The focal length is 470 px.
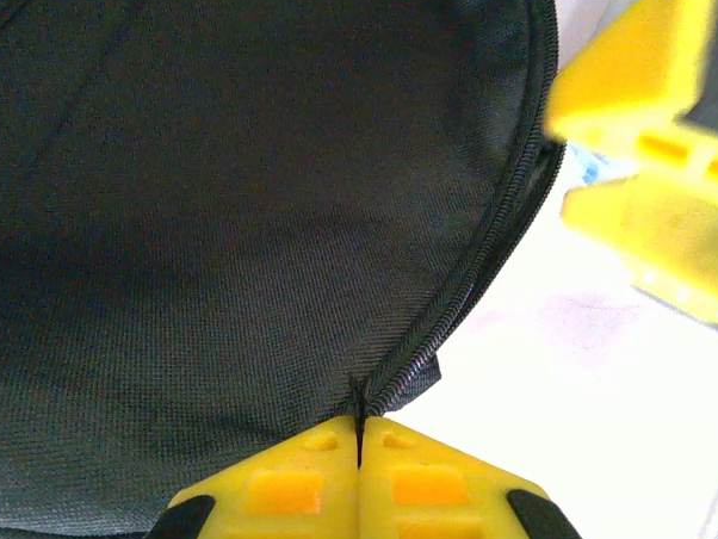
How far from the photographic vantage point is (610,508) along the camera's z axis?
0.813ft

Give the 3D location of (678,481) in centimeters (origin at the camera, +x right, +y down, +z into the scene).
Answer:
(18.0, 11.9, 26.4)

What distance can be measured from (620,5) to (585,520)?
28.9 centimetres

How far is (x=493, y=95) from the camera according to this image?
186mm

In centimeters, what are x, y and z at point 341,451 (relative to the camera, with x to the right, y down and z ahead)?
(-0.3, 3.0, 7.7)

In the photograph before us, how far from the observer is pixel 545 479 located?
0.774 feet

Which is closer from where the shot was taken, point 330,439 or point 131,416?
point 330,439

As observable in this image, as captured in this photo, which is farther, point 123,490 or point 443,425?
point 443,425

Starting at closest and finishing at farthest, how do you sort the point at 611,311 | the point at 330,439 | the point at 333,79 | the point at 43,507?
the point at 330,439, the point at 43,507, the point at 333,79, the point at 611,311

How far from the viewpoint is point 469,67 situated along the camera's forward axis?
194 mm

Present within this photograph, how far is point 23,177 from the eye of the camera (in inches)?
6.56

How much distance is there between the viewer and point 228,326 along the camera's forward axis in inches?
5.89

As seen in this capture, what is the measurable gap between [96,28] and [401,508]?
205 millimetres

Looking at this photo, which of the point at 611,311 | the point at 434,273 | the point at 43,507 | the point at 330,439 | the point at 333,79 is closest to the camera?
the point at 330,439

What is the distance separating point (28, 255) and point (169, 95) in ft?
0.259

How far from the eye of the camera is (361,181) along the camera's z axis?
17.9 centimetres

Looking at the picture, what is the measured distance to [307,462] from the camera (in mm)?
73

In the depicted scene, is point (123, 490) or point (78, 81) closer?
point (123, 490)

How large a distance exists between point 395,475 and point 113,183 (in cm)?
15.4

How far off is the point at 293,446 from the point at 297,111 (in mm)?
146

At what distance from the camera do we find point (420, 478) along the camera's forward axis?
0.072m

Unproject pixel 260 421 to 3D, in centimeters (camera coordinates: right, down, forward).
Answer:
(-2.8, 4.4, 13.4)

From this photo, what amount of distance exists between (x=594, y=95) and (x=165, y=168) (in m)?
0.146
